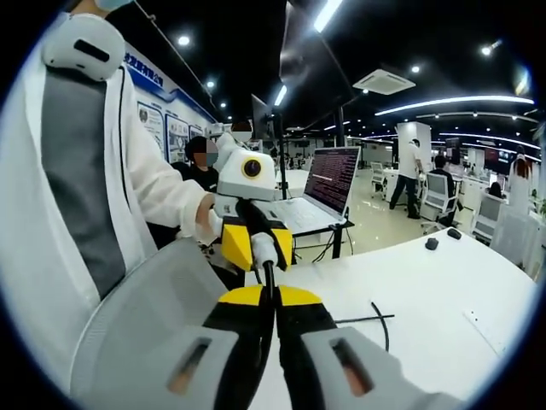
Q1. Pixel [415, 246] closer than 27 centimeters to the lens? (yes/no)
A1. No.

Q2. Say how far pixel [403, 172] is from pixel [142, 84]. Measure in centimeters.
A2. 458.1 centimeters.

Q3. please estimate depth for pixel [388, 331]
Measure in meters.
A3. 0.272 meters.

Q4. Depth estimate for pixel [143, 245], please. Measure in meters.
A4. 0.242 meters.

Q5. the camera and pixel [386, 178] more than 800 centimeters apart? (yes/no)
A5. No.

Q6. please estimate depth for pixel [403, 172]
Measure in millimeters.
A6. 2795 millimeters.

